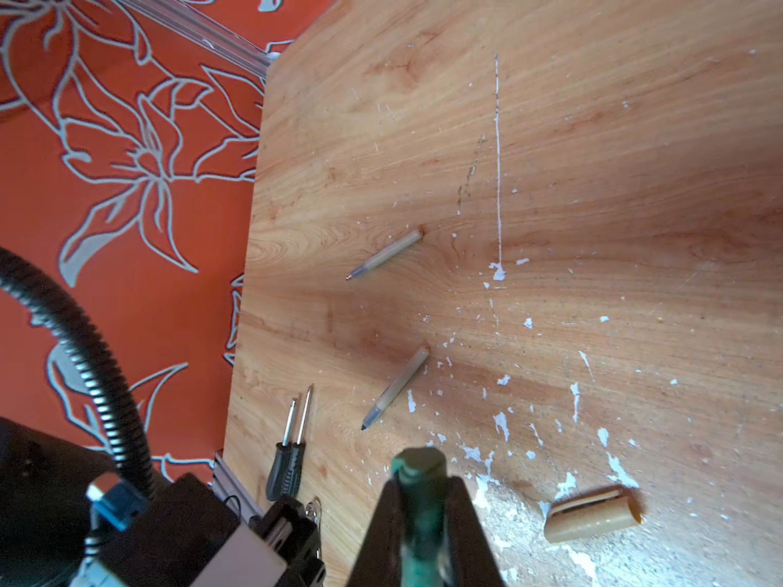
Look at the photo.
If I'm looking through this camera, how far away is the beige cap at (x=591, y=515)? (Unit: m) 0.201
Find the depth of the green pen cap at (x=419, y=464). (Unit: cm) 8.7
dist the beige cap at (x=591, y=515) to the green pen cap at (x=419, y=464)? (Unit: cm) 17.1
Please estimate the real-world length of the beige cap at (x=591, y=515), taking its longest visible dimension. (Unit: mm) 57
